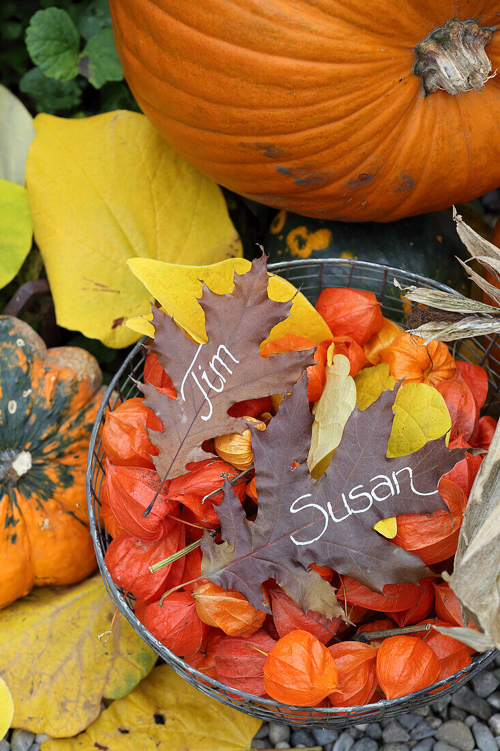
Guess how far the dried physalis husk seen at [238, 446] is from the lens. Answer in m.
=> 0.484 m.
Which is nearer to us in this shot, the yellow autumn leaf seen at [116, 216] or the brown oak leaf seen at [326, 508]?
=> The brown oak leaf.
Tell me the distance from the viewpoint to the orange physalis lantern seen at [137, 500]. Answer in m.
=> 0.486 m.
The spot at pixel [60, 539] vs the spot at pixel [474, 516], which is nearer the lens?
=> The spot at pixel [474, 516].
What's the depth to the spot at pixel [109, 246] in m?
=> 0.665 m.
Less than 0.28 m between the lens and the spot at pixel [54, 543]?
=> No.
